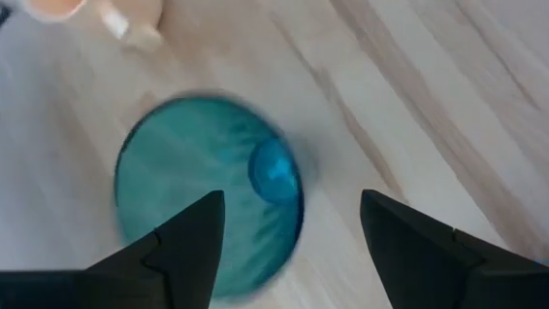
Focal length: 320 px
Of point (x=107, y=305) and point (x=137, y=159), which lies nearer to the camera? -> point (x=107, y=305)
Of point (x=397, y=126) and point (x=172, y=133), which lies nearer to the camera? -> point (x=172, y=133)
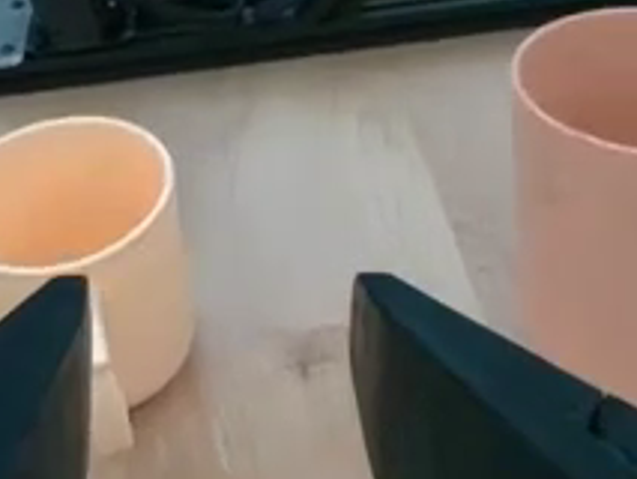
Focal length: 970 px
Of point (x=139, y=363) and point (x=37, y=13), which lies nearer to the camera? -> point (x=139, y=363)
Of point (x=548, y=324) and point (x=635, y=229), which lies nearer to the camera? -> point (x=635, y=229)
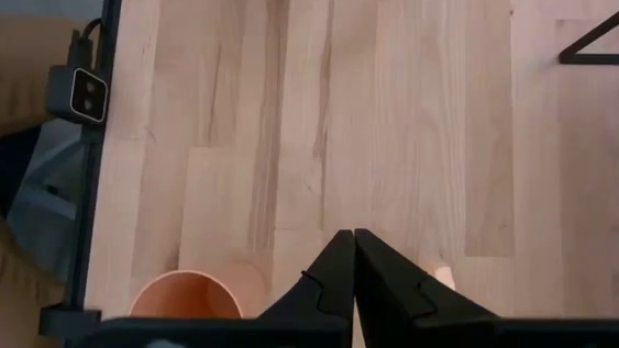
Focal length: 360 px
Of point (x=313, y=102) and point (x=56, y=24), which lies nearer to the camera? -> point (x=313, y=102)
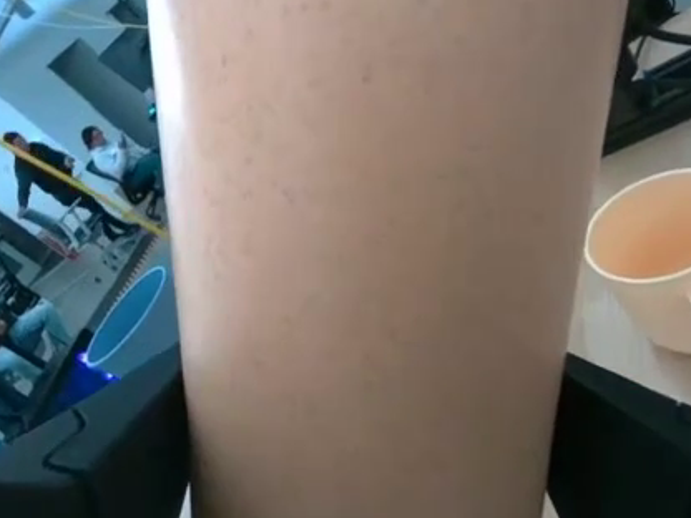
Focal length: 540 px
Of point (x=115, y=161) and point (x=186, y=123), which lies nearer to the camera? -> point (x=186, y=123)
